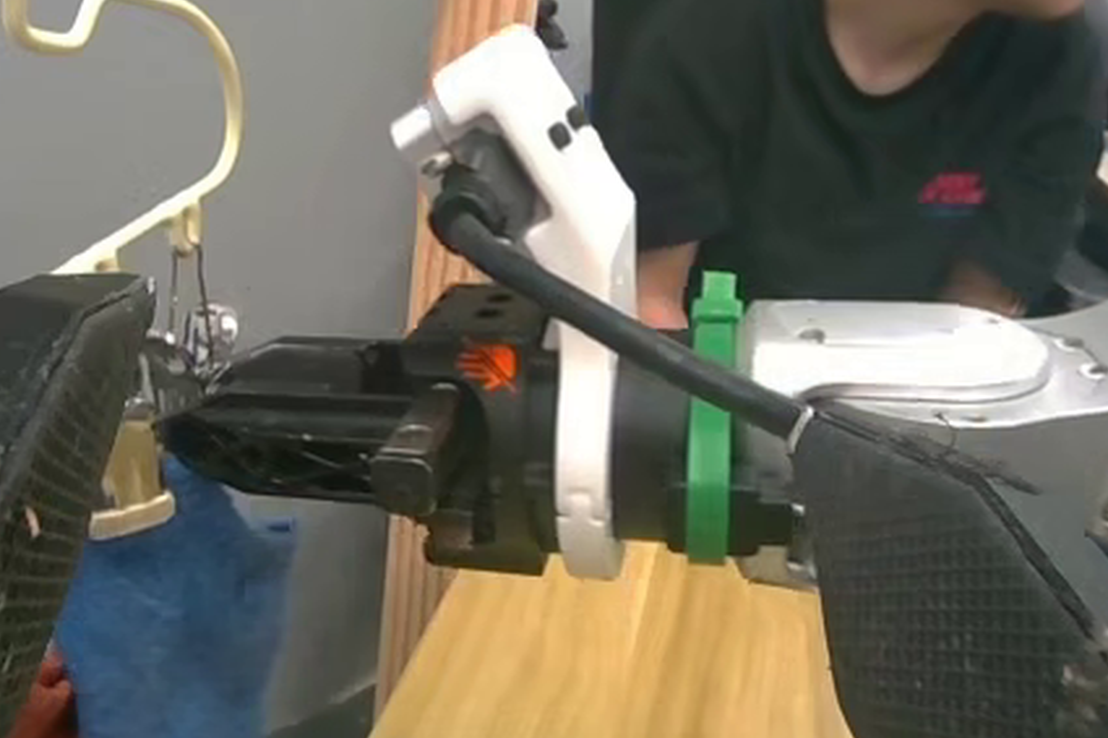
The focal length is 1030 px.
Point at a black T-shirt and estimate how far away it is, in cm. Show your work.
Location: (814, 186)
Edges: (629, 65), (1077, 213)
Span in the image = √((1077 - 629)² + (213 - 65)²) = 472 px
True span ≈ 42.1 cm
Depth = focal length · true span / span in the image = 1030 · 42.1 / 472 = 91.9 cm
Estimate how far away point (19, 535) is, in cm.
6.8
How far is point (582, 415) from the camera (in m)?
0.21
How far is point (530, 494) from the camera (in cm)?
22.2
